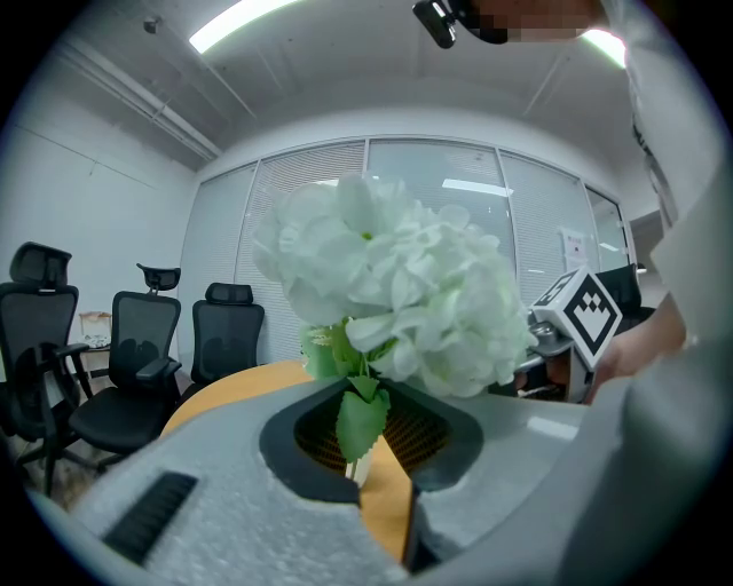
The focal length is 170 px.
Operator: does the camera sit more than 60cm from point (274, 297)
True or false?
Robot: true
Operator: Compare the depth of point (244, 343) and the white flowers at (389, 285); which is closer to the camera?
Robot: the white flowers at (389, 285)
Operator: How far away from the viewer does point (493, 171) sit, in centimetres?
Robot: 104.9cm
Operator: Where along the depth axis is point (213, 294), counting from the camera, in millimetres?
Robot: 1010mm
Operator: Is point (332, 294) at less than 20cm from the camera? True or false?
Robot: true
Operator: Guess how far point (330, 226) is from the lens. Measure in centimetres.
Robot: 9.1cm
